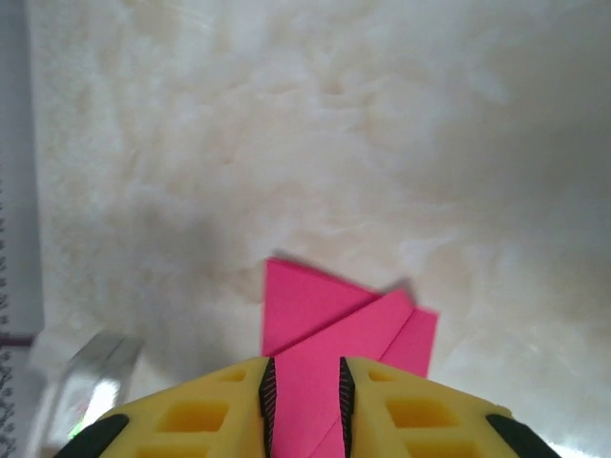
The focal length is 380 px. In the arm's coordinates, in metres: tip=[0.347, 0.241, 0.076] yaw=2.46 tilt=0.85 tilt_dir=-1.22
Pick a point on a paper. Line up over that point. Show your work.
Paper: pixel (321, 319)
Going straight down, the gripper lands at: (435, 316)
Offset right in the image ≈ -0.058 m
Offset up in the image ≈ -0.012 m
Image right, in the arm's axes = (cos(yaw), sin(yaw)) = (cos(2.46), sin(2.46)) = (-0.777, 0.630)
Image up, in the arm's axes = (-sin(yaw), cos(yaw)) = (-0.630, -0.777)
Move = offset right * image right + offset up * image up = -0.058 * (-0.777, 0.630) + (-0.012) * (-0.630, -0.777) = (0.053, -0.027) m
Target = tip + move = (0.347, 0.241) + (0.053, -0.027) = (0.400, 0.214) m
Distance to move = sqrt(0.053^2 + (-0.027)^2) = 0.059 m
Lined up before the move (within 0.02 m)? 0.059 >= 0.02, so no
